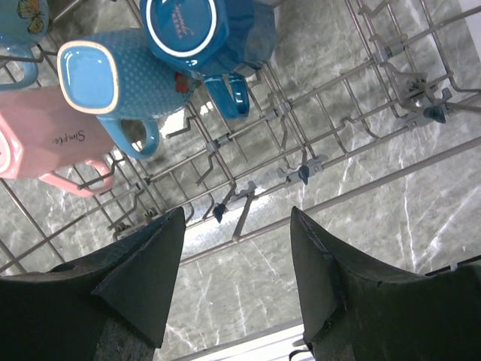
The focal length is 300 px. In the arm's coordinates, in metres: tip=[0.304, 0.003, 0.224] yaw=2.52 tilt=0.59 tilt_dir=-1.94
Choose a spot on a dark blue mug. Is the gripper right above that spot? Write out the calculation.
Dark blue mug: pixel (184, 25)
Where the gripper would land: (273, 140)
Gap right in the picture ≈ -0.044 m
Gap up in the picture ≈ 0.098 m
Picture right, in the arm's axes = (cos(yaw), sin(yaw)) = (cos(2.52), sin(2.52)) = (-0.813, 0.582)
Picture up, in the arm's axes = (-sin(yaw), cos(yaw)) = (-0.582, -0.813)
Move = gap right × picture right + gap up × picture up = -0.044 × (-0.813, 0.582) + 0.098 × (-0.582, -0.813) = (-0.021, -0.105) m
Goal = tip + move = (0.304, 0.003) + (-0.021, -0.105) = (0.283, -0.102) m
Distance to move = √((-0.021)² + (-0.105)²) = 0.107 m
Lined up (within 0.02 m)? 0.107 ≥ 0.02, so no
